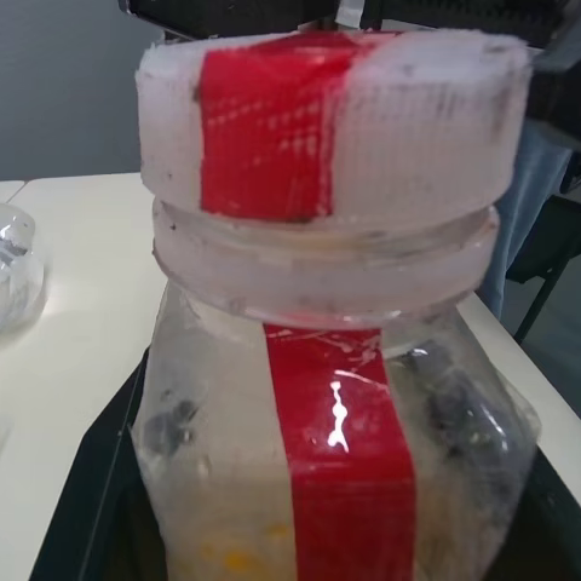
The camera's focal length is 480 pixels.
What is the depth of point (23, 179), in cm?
64.6
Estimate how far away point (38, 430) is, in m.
0.24
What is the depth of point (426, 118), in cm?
5.4
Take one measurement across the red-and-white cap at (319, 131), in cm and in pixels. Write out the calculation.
Actual span ≈ 4.9 cm
Opposite edges: (140, 135), (519, 128)
Span in pixels = √((519 - 140)² + (135 - 128)²) = 379 px
